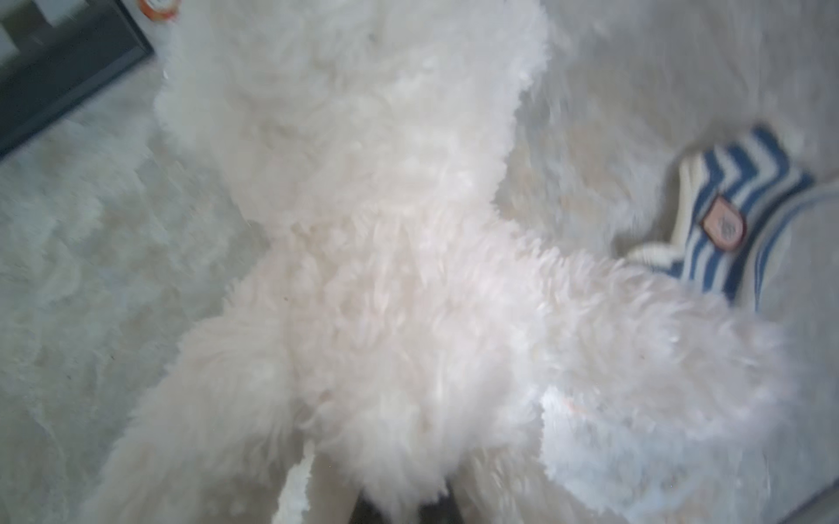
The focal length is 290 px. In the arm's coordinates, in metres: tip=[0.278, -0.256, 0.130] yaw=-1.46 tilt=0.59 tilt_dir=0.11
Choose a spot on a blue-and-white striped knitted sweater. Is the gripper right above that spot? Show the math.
Blue-and-white striped knitted sweater: pixel (735, 212)
Where the gripper would land: (402, 374)
Error right in the image ≈ 0.246 m
Error up in the image ≈ 0.111 m
Image right, in the arm's axes = (cos(yaw), sin(yaw)) = (cos(-1.46), sin(-1.46)) = (0.111, -0.994)
Image up, in the arm's axes = (-sin(yaw), cos(yaw)) = (0.994, 0.111)
Move = error right · image right + error up · image up = 0.246 · (0.111, -0.994) + 0.111 · (0.994, 0.111) = (0.138, -0.232) m
Target = tip + move = (0.278, -0.256) + (0.138, -0.232) = (0.416, -0.488) m
Length of the move = √(0.138² + (-0.232)²) = 0.270 m
Lined up (within 0.02 m)? 0.270 ≥ 0.02, so no
